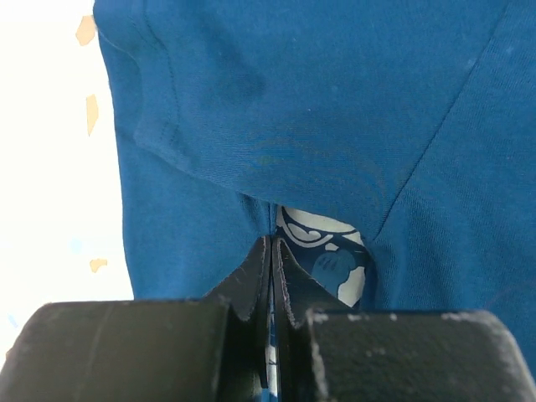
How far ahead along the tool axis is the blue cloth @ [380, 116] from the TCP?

about 1.5 in

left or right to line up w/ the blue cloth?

right

